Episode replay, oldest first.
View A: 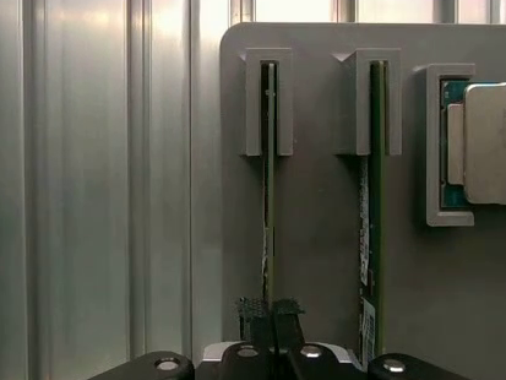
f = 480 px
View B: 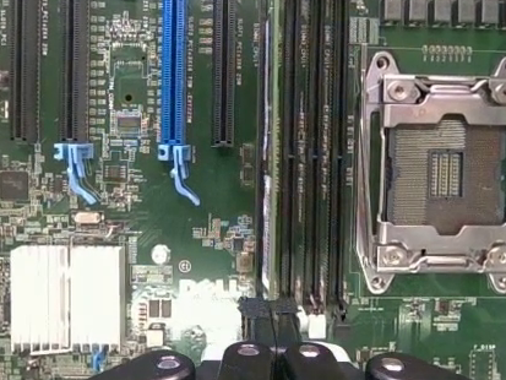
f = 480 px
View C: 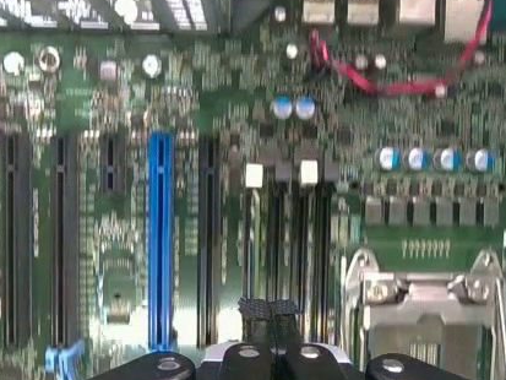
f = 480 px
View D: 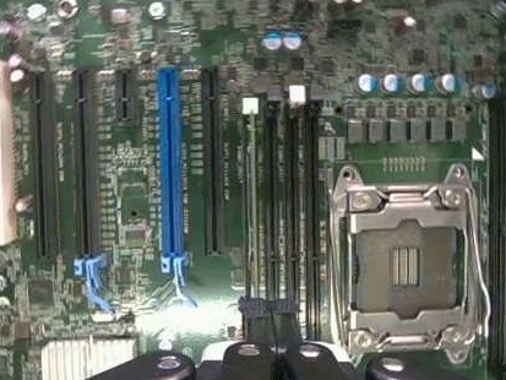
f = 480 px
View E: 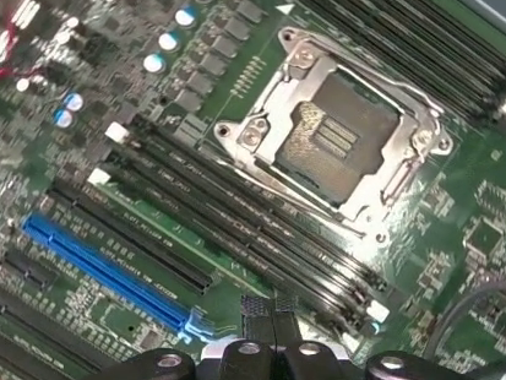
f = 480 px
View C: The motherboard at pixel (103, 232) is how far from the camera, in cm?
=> 20.8 cm
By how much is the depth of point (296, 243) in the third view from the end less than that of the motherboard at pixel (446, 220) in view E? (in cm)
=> 3.3 cm
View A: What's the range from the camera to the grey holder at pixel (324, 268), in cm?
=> 18.4 cm
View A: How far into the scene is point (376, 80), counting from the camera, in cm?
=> 15.4 cm
